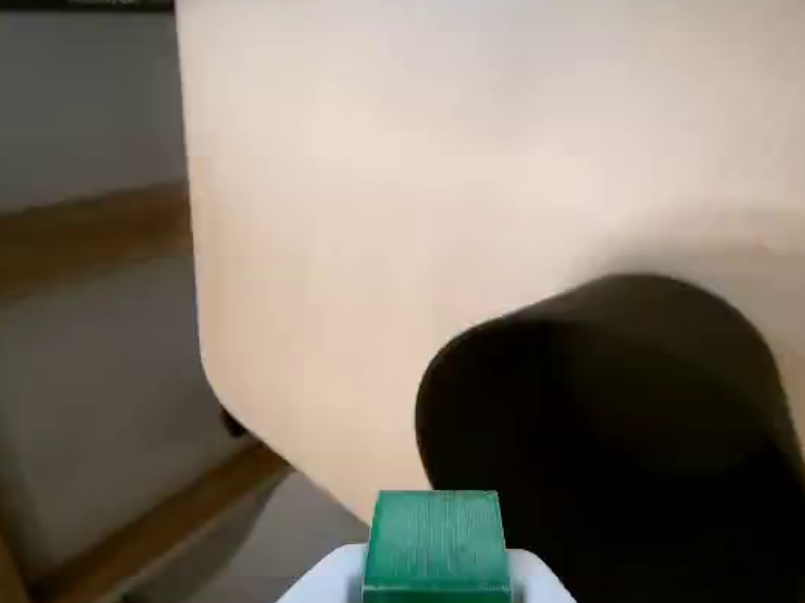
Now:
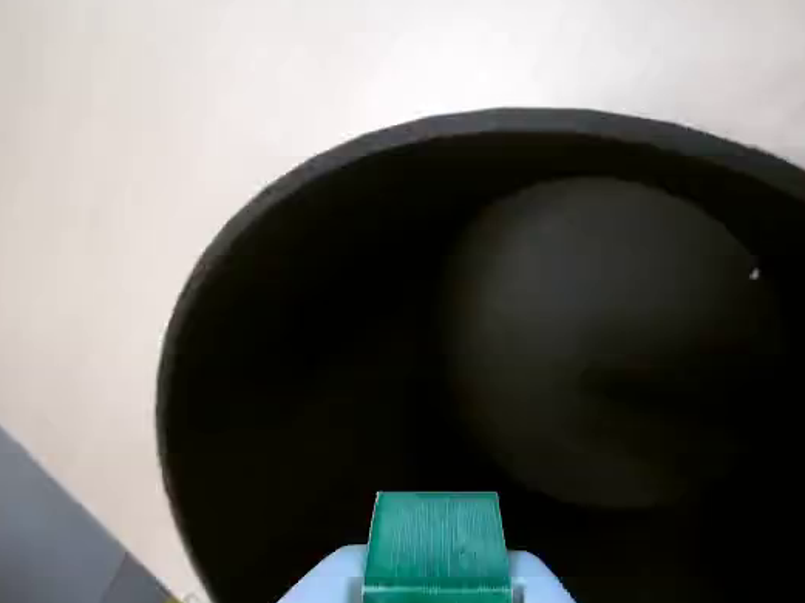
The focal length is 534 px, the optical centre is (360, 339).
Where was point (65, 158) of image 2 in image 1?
[294, 312]
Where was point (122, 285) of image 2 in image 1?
[337, 377]
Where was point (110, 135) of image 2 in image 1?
[317, 295]
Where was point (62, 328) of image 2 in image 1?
[307, 410]
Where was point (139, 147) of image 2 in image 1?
[333, 298]
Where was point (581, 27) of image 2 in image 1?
[553, 193]
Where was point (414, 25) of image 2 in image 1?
[465, 209]
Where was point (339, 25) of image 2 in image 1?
[426, 217]
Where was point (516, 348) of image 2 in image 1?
[584, 372]
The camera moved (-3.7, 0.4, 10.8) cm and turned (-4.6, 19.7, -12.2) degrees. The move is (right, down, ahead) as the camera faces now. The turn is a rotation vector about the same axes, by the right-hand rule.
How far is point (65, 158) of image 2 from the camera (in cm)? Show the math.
In image 1: (294, 312)
Lens distortion: small
With the camera's turn undone = (294, 312) rotated by (4.6, -19.7, 12.2) degrees = (104, 227)
Disparity in y = 227 - 158 = 69 px
Pixels from centre = 227 - 339 = -112 px
Depth = (focal length * move down - pixels from centre * move ahead) / disparity = (534 * 0.4 - (-112) * 10.8) / 69 = (213.6 - (-1209.6)) / 69 = 1423.2 / 69 = 20.6 cm
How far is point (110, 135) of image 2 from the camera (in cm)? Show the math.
In image 1: (317, 295)
Lens distortion: small
With the camera's turn undone = (317, 295) rotated by (4.6, -19.7, 12.2) degrees = (135, 215)
Disparity in y = 215 - 135 = 80 px
Pixels from centre = 215 - 339 = -124 px
Depth = (focal length * move down - pixels from centre * move ahead) / disparity = (534 * 0.4 - (-124) * 10.8) / 80 = (213.6 - (-1339.2)) / 80 = 1552.8 / 80 = 19.4 cm
